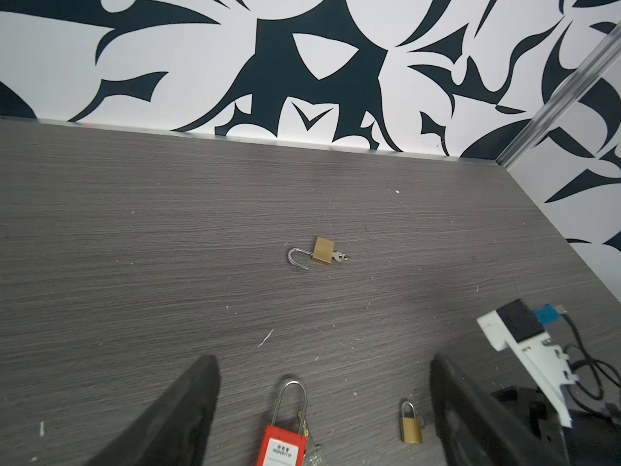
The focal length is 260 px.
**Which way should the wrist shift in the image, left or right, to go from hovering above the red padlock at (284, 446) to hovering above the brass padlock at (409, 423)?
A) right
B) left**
A) right

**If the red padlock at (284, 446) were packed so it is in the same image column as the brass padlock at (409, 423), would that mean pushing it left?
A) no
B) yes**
A) no

